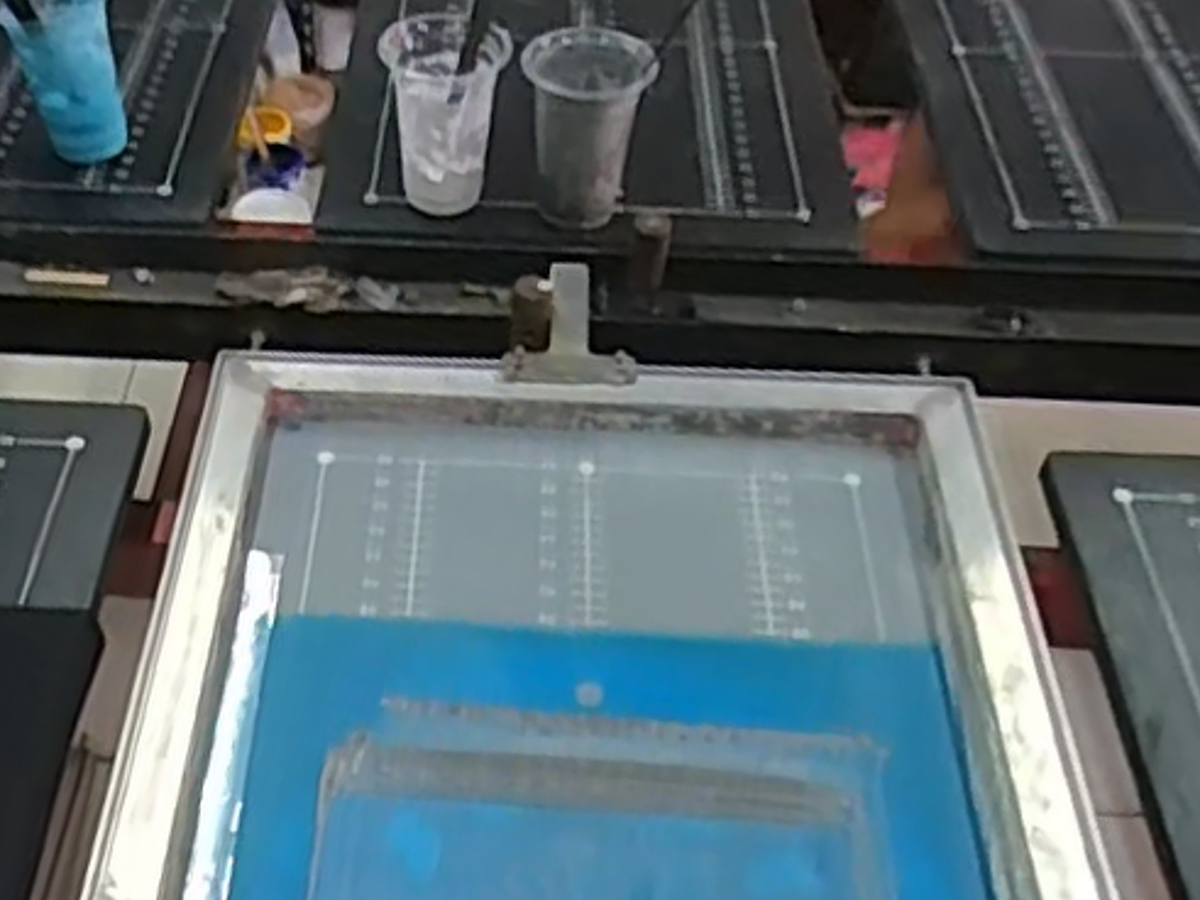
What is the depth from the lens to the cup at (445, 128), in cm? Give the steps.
Edge pixels: (458, 13), (415, 210)
Real span across the view ≈ 14.4 cm
Span in the image = √((458 - 415)² + (210 - 13)²) = 202 px
Focal length ≈ 1360 px
Distance = focal length · real span / span in the image = 1360 · 14.4 / 202 = 97.0 cm
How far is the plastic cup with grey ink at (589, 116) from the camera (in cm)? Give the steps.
Edge pixels: (589, 25), (589, 230)
Real span across the view ≈ 14.5 cm
Span in the image = 230 - 25 = 205 px
Distance = focal length · real span / span in the image = 1360 · 14.5 / 205 = 96.2 cm
